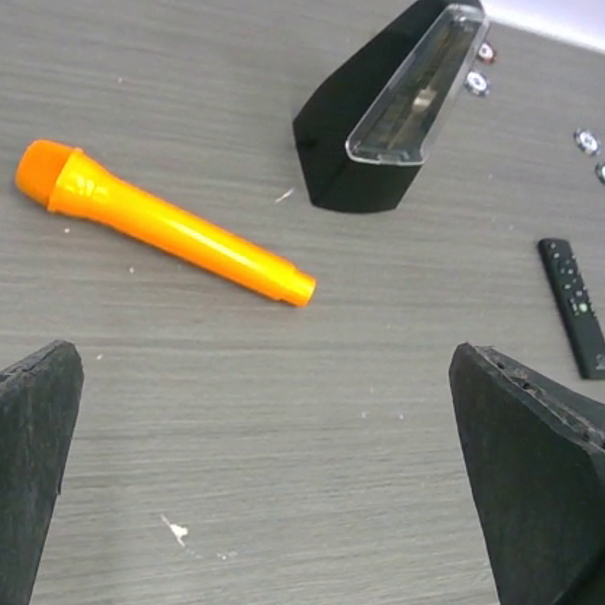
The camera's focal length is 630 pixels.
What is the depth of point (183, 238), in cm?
46.3
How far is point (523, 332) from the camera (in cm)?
59.4
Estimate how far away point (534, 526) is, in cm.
10.4
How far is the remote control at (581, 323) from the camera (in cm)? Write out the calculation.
Actual size ≈ 15.1 cm
Opposite edges: (551, 239), (601, 380)
Size in the image = √((601 − 551)² + (380 − 239)²) = 150 px
Distance from the camera = focal length × actual size ÷ size in the image = 630 × 15.1 ÷ 150 = 63.4 cm
